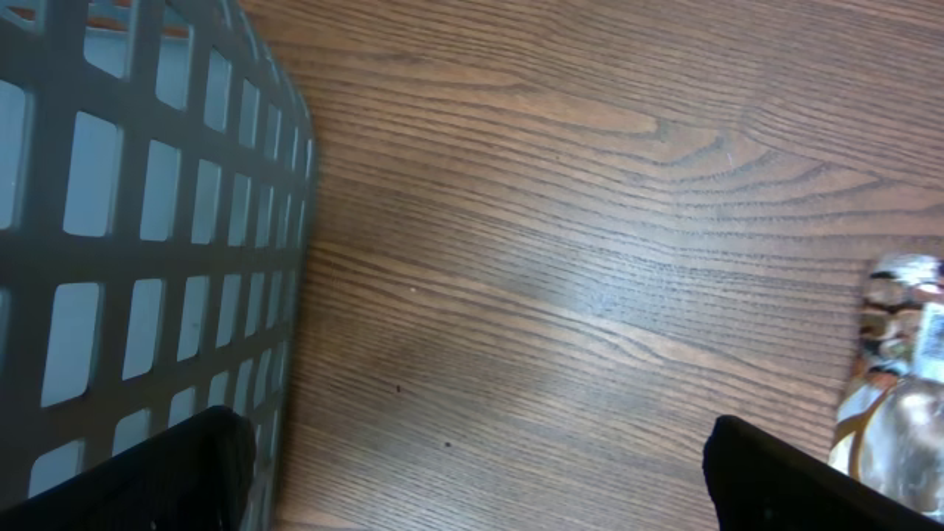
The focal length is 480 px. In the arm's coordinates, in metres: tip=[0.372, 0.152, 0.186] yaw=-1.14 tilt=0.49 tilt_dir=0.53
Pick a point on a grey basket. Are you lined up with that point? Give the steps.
Grey basket: at (133, 133)
Spot straight below the gripper: (489, 332)
Offset right in the picture ≈ -0.085 m
Offset up in the picture ≈ 0.067 m
Picture right, in the arm's axes = (cos(yaw), sin(yaw)) = (cos(-1.14), sin(-1.14)) = (0.418, -0.909)
Picture up, in the arm's axes = (-sin(yaw), cos(yaw)) = (0.909, 0.418)
Move = offset right · picture right + offset up · picture up = -0.085 · (0.418, -0.909) + 0.067 · (0.909, 0.418) = (0.025, 0.105) m
Target = tip + move = (0.372, 0.152) + (0.025, 0.105) = (0.397, 0.257) m
Distance to move = √(0.025² + 0.105²) = 0.108 m
Lined up (within 0.02 m)? 0.108 ≥ 0.02, so no
